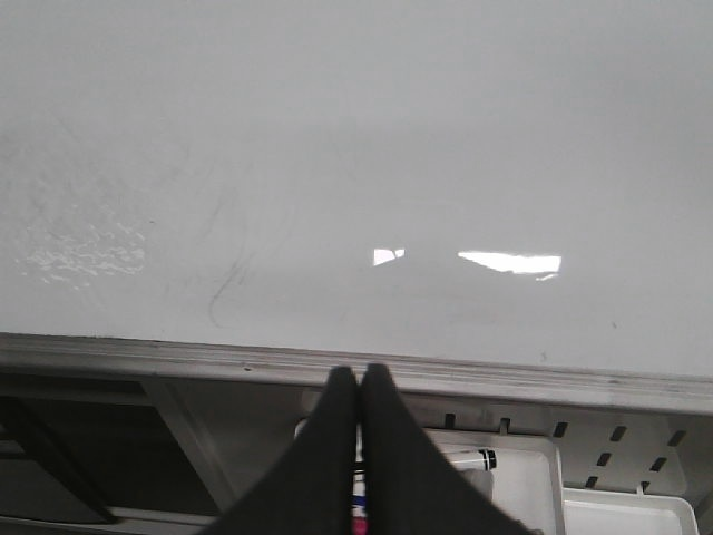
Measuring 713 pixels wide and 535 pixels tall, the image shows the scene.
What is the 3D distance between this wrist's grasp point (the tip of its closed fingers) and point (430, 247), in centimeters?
17.5

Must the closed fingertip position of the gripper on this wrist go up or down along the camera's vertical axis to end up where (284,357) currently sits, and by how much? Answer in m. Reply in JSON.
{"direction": "down", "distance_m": 0.024}

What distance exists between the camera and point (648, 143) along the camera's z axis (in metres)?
0.266

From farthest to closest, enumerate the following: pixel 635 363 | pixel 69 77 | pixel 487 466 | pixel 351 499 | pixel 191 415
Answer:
pixel 191 415 → pixel 487 466 → pixel 69 77 → pixel 635 363 → pixel 351 499

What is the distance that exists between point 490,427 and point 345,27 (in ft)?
0.961

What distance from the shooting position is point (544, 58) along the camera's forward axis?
0.269 m

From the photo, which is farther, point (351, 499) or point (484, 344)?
point (484, 344)

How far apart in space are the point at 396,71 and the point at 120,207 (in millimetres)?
169

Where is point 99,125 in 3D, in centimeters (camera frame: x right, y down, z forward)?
(-14.5, -7.2, 30.6)

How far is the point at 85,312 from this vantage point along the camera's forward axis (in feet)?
1.039

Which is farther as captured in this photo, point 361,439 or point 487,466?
point 487,466

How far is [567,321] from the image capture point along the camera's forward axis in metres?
0.278

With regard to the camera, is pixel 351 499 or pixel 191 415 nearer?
pixel 351 499

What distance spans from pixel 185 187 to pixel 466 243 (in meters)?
0.156

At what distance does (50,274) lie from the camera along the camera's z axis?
318 mm

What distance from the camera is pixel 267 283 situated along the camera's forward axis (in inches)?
11.80

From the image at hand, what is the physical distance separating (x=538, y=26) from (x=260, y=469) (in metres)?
0.421

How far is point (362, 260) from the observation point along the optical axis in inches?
11.45

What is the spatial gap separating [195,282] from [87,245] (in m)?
0.067

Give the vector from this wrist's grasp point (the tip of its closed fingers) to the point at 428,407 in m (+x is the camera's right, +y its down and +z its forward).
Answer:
(0.048, 0.078, 0.280)

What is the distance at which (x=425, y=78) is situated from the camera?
278 mm

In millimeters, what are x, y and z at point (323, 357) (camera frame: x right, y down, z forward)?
(-20, 55, 298)

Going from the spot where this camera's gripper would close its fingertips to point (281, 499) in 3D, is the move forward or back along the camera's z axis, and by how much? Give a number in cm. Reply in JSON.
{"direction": "back", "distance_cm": 5.0}

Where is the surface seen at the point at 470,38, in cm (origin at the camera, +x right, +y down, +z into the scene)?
(5.5, -10.8, 27.3)

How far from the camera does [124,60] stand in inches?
11.81

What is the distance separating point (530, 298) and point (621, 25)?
0.452 feet

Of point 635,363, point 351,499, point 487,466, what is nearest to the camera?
point 351,499
